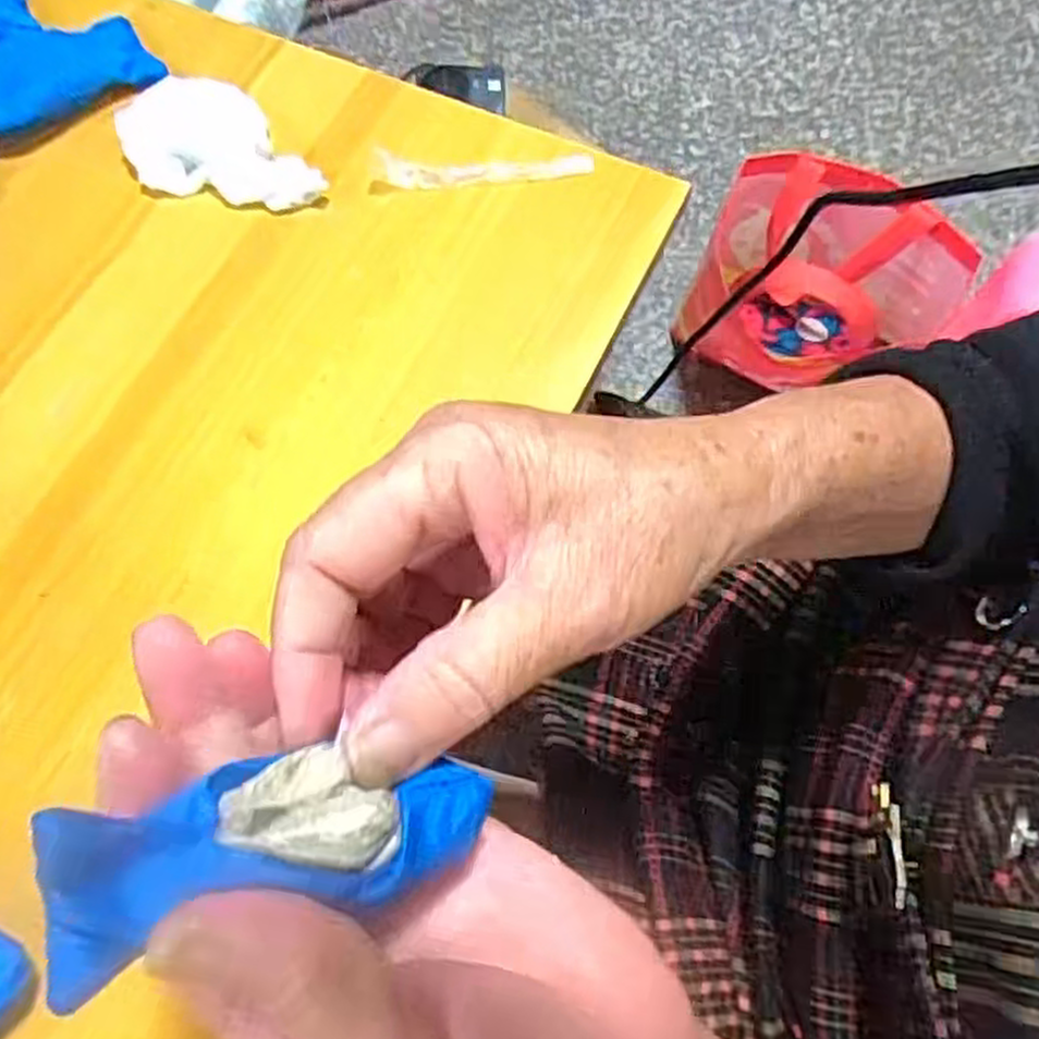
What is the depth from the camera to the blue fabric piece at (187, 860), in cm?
17.8
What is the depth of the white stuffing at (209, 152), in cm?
38.4
